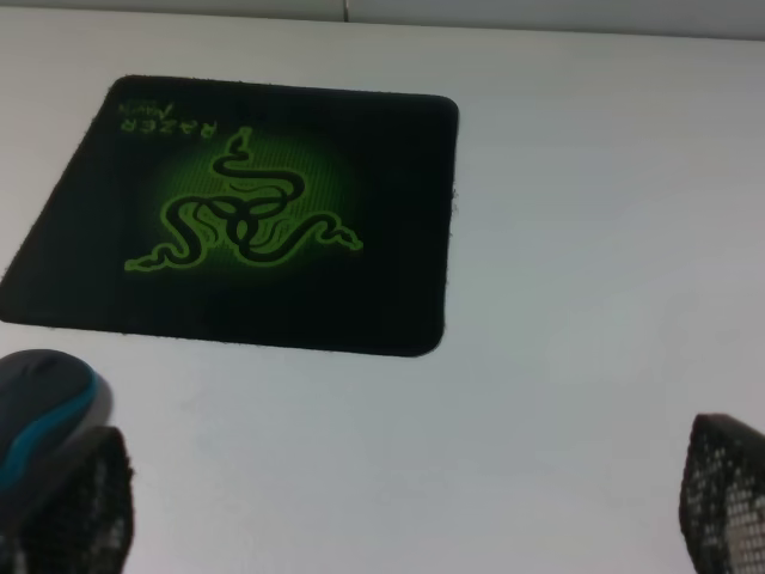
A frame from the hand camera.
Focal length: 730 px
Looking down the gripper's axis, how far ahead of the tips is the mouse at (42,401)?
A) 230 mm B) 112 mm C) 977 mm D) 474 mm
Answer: A)
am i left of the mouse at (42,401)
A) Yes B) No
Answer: B)
